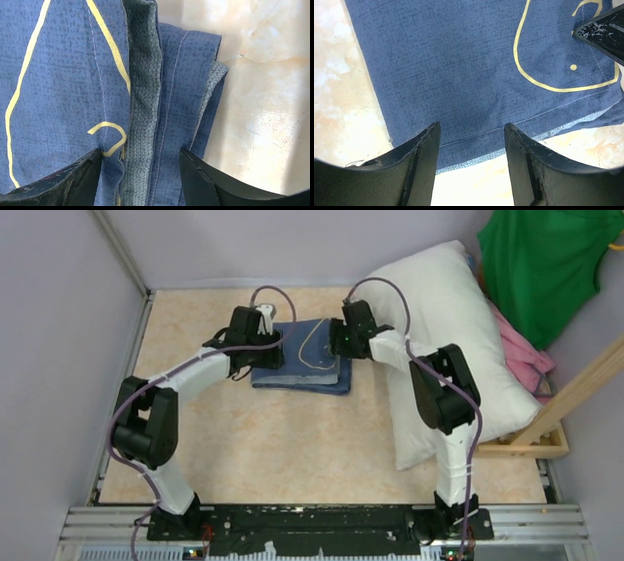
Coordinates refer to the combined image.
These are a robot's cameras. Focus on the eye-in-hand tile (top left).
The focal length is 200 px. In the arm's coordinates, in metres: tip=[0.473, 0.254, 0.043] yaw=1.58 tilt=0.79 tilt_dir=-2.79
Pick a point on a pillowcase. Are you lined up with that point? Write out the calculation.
Pillowcase: pixel (58, 77)
Spot straight below the gripper: (140, 151)
Offset right in the picture ≈ -0.048 m
Offset up in the picture ≈ 0.053 m
Picture right, in the arm's axes = (cos(yaw), sin(yaw)) = (cos(1.58), sin(1.58)) = (-0.009, 1.000)
Picture up, in the arm's axes = (-sin(yaw), cos(yaw)) = (-1.000, -0.009)
Move = offset right × picture right + offset up × picture up = -0.048 × (-0.009, 1.000) + 0.053 × (-1.000, -0.009) = (-0.053, -0.048) m
Goal = tip + move = (0.473, 0.254) + (-0.053, -0.048) = (0.420, 0.206) m
Length of the move = √((-0.053)² + (-0.048)²) = 0.072 m
Lined up (within 0.02 m)? 0.072 ≥ 0.02, so no
